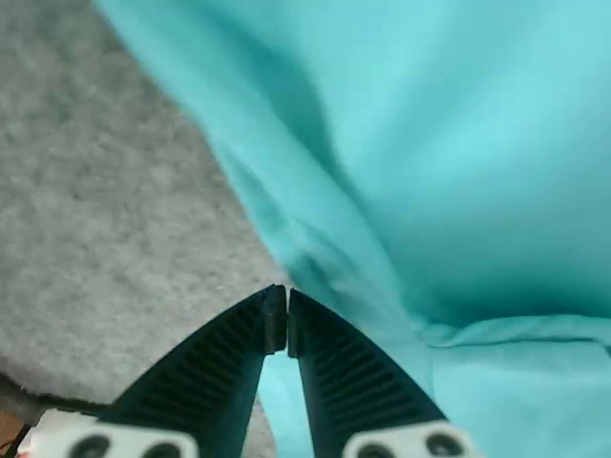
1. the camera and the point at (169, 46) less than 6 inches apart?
yes
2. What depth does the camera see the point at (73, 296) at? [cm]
16.8
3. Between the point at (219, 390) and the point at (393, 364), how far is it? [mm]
38
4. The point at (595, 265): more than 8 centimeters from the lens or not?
yes
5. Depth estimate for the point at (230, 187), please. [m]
0.121
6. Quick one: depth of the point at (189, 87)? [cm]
10.3
